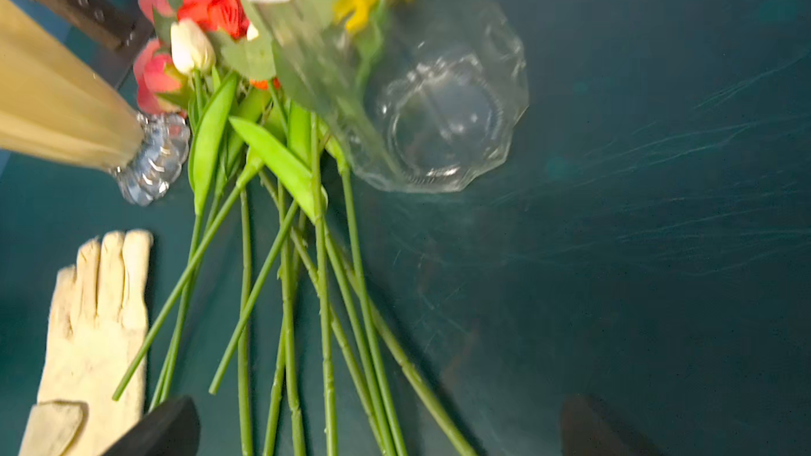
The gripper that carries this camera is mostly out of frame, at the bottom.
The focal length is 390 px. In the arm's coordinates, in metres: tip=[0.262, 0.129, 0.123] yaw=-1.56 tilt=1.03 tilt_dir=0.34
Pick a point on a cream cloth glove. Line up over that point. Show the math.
Cream cloth glove: pixel (99, 313)
Spot straight below the gripper: (486, 427)
Error right in the picture ≈ -0.328 m
Error up in the picture ≈ 0.079 m
Picture right, in the arm's axes = (cos(yaw), sin(yaw)) = (cos(-1.56), sin(-1.56)) = (0.011, -1.000)
Picture up, in the arm's axes = (-sin(yaw), cos(yaw)) = (1.000, 0.011)
Move = error right × picture right + error up × picture up = -0.328 × (0.011, -1.000) + 0.079 × (1.000, 0.011) = (0.075, 0.329) m
Target = tip + move = (0.262, 0.129) + (0.075, 0.329) = (0.337, 0.458) m
Length of the move = √(0.075² + 0.329²) = 0.337 m
Lined up before the move (within 0.02 m)? 0.337 ≥ 0.02, so no
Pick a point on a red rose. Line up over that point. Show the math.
Red rose: pixel (212, 4)
Spot straight below the gripper: (486, 427)
Error right in the picture ≈ -0.191 m
Error up in the picture ≈ 0.315 m
Picture right, in the arm's axes = (cos(yaw), sin(yaw)) = (cos(-1.56), sin(-1.56)) = (0.011, -1.000)
Picture up, in the arm's axes = (-sin(yaw), cos(yaw)) = (1.000, 0.011)
Move = error right × picture right + error up × picture up = -0.191 × (0.011, -1.000) + 0.315 × (1.000, 0.011) = (0.313, 0.194) m
Target = tip + move = (0.262, 0.129) + (0.313, 0.194) = (0.575, 0.323) m
Length of the move = √(0.313² + 0.194²) = 0.368 m
Lined up before the move (within 0.02 m)? 0.368 ≥ 0.02, so no
